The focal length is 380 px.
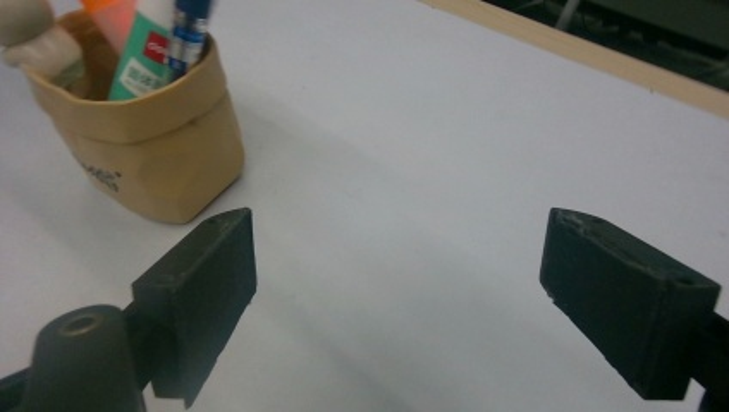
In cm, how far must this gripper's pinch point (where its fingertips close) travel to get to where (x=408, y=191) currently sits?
10.4

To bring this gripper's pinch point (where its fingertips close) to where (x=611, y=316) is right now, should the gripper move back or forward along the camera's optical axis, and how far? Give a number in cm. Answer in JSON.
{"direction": "back", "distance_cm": 4.0}

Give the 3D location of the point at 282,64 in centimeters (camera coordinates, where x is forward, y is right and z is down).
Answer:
(28.4, -6.2, -10.8)

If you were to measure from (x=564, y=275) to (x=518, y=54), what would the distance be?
0.284 metres

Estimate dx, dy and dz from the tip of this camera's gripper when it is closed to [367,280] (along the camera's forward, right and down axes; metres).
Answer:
(0.066, -0.007, 0.029)

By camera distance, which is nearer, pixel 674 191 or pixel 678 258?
pixel 678 258

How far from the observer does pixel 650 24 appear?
1.277m

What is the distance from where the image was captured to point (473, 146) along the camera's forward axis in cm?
24.0

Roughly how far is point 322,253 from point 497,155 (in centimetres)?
13.0

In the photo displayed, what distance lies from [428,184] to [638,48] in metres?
1.671

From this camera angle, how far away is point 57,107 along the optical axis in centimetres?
13.8

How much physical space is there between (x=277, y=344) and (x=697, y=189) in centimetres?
26.3

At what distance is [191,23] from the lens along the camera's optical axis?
0.447ft

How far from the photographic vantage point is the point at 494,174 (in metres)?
0.227

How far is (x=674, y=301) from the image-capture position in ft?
0.200

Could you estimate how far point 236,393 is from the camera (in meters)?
0.145

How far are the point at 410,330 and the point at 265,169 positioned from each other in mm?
121

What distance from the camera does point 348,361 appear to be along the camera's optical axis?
6.14 inches

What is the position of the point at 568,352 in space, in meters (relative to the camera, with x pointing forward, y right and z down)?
(0.164, 0.090, 0.065)

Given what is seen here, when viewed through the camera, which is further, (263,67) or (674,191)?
(263,67)

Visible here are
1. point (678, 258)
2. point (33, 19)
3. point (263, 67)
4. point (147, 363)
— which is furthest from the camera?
point (263, 67)

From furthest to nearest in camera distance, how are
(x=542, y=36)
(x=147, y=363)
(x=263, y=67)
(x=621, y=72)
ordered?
(x=542, y=36) > (x=621, y=72) > (x=263, y=67) > (x=147, y=363)

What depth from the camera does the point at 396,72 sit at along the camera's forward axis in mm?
286

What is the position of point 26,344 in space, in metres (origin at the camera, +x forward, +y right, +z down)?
(0.150, -0.136, 0.056)

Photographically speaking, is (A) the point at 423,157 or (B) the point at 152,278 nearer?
(B) the point at 152,278

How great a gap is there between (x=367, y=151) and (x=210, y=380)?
147 millimetres

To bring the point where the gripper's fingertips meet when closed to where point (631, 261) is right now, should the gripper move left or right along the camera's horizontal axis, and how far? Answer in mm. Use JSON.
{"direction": "right", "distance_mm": 40}
